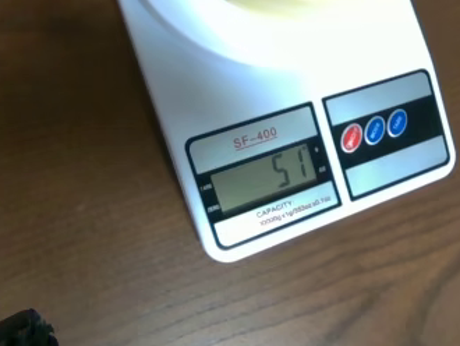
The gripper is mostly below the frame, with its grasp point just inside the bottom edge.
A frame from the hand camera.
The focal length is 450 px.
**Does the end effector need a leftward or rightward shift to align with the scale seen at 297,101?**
Right.

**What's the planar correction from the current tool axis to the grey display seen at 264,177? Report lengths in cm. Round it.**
1 cm left; 2 cm down.

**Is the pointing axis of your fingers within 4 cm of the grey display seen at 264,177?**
Yep.

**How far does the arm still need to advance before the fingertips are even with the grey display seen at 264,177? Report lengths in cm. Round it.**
13 cm.

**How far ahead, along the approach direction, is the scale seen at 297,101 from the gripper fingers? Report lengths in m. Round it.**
0.15 m.

